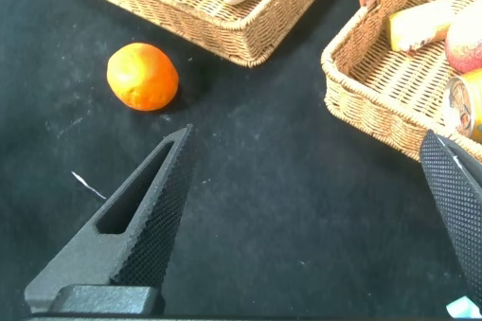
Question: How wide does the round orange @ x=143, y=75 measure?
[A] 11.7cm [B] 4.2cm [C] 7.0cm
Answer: [C]

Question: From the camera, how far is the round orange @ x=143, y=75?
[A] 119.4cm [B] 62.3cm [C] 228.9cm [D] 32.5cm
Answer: [D]

